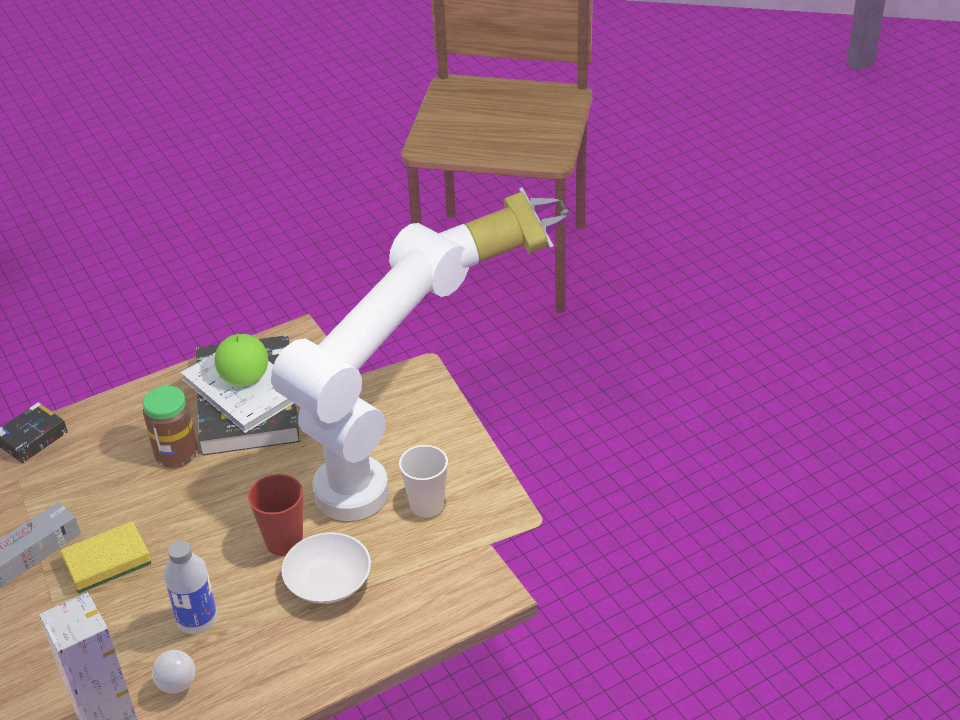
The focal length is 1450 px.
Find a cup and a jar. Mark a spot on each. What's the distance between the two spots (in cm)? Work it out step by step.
Cup: pixel (278, 511), depth ~ 213.2 cm
Jar: pixel (169, 426), depth ~ 219.2 cm
Gap across the image ~ 21.1 cm
Depth gap = 219.2 - 213.2 = 6.0 cm
Straight-line distance = sqrt(gap across the image**2 + depth gap**2) = sqrt(21.1**2 + 6.0**2) = 21.9 cm
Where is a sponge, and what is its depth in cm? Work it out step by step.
Position in the image: (105, 557)
Edge pixels: (69, 571), (142, 542)
Size in the image = sqrt((142 - 69)**2 + (571 - 542)**2) = 79 px
Real size ~ 10.9 cm
Distance = focal length * real size / size in the image = 1450 * 10.9 / 79 = 200.1 cm
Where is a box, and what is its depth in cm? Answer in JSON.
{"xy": [31, 432], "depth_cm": 228.6}
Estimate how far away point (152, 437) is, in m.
2.22
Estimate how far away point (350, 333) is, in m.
2.05
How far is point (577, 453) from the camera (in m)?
3.50
